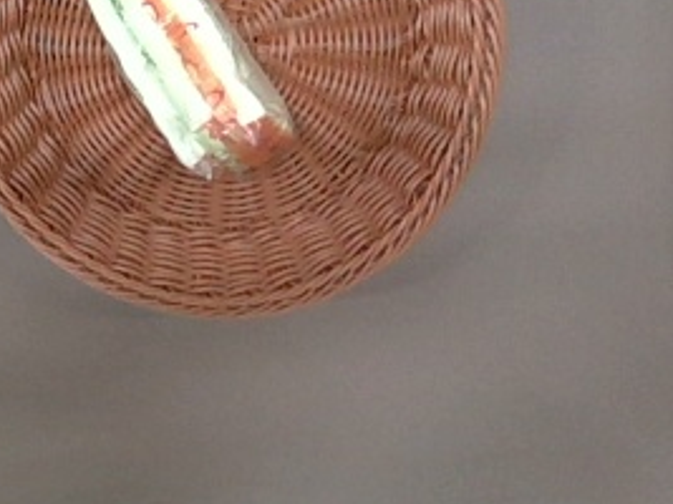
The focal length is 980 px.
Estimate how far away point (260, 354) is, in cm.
62.3
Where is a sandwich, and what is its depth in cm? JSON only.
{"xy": [182, 51], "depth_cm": 46.6}
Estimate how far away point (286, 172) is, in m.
0.573
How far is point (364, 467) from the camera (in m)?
0.647
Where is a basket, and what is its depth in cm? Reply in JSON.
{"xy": [386, 122], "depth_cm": 55.9}
